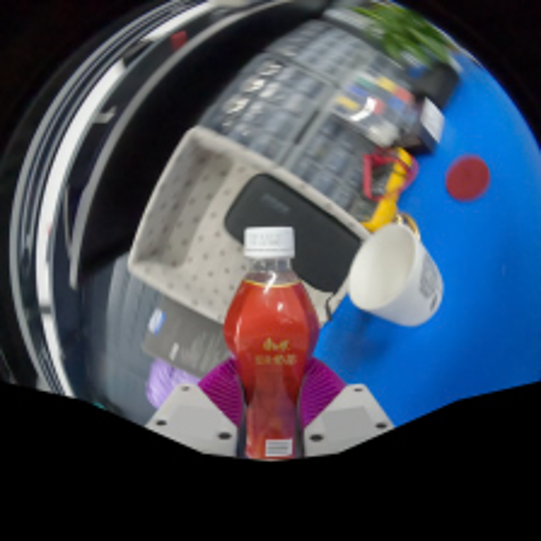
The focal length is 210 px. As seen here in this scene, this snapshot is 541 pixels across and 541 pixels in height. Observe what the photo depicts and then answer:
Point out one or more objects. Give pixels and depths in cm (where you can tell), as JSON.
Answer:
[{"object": "white paper cup", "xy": [394, 274], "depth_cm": 19.8}, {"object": "clear bottle", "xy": [271, 339]}, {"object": "grey tray-like container", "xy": [206, 218], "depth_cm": 35.4}, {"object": "plant", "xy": [399, 30]}]

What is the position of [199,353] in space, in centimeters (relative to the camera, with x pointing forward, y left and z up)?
(38.1, 14.5, -16.9)

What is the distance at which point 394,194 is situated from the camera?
28.4 cm

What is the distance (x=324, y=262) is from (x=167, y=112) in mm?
394

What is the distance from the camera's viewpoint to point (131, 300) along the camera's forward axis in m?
0.593

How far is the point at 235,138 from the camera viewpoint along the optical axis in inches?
13.11

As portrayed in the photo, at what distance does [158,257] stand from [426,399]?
45.4 cm

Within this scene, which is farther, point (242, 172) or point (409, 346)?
point (242, 172)

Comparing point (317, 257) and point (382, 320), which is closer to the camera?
point (382, 320)

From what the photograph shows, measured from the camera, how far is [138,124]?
21.2 centimetres

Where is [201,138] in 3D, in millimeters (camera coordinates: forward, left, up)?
(253, 103, 191)

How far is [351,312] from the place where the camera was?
30.9cm

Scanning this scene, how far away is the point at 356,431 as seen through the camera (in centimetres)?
5.9

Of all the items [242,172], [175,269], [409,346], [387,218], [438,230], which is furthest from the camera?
[175,269]

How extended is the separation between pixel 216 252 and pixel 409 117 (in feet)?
1.558

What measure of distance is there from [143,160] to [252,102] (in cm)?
23.8

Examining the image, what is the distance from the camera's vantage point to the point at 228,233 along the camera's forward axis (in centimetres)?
29.8

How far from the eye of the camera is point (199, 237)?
0.364 m
